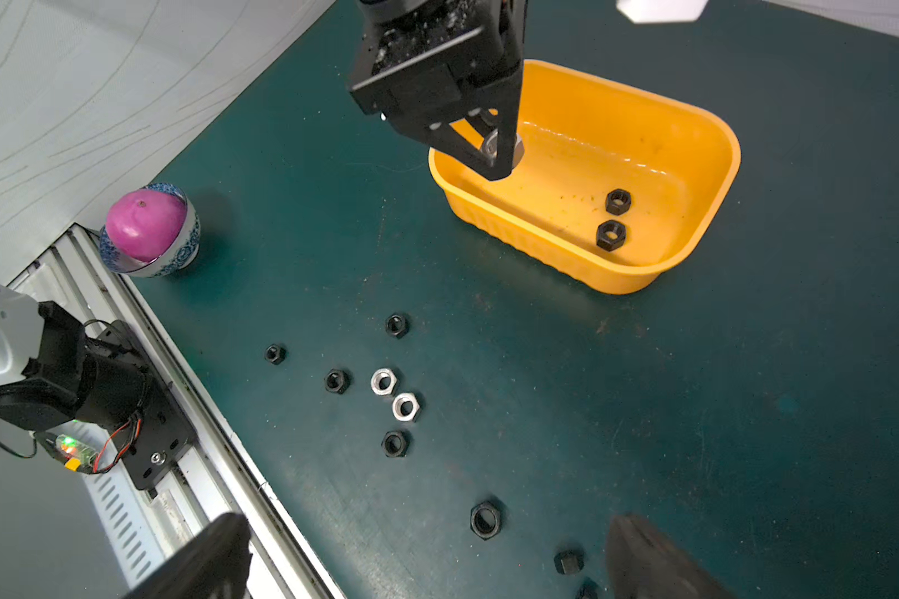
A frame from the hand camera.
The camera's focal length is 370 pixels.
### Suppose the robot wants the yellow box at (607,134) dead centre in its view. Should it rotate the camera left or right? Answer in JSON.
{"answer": "right"}

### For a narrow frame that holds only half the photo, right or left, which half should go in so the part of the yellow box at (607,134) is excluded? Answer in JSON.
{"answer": "left"}

